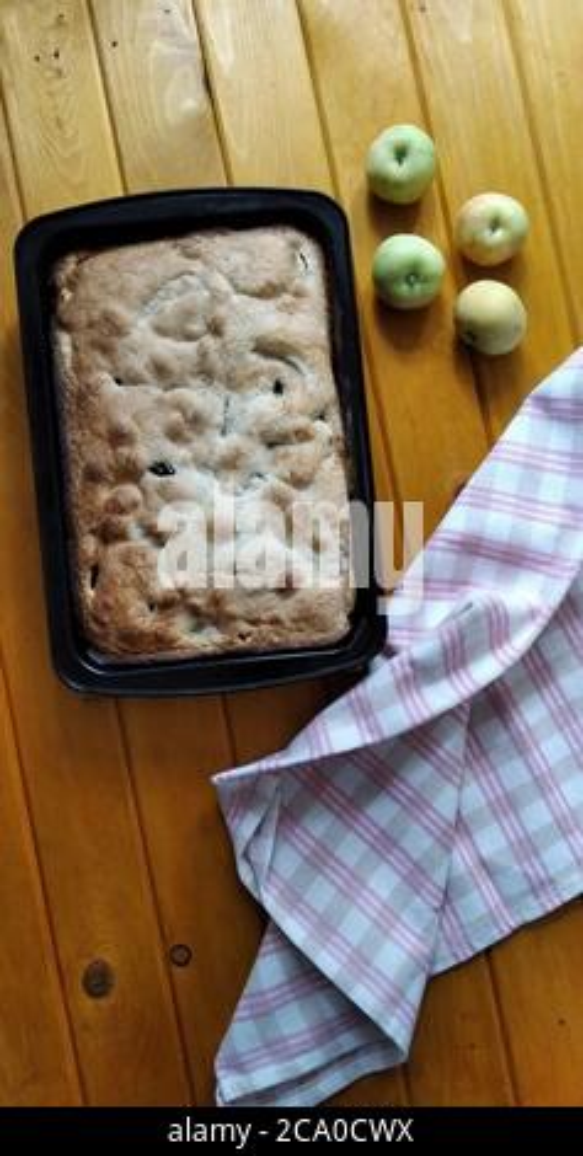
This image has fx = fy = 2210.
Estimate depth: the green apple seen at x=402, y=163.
1.61 m
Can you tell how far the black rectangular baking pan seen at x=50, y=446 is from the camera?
1.53 m
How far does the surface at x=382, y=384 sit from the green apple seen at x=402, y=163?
0.16 m
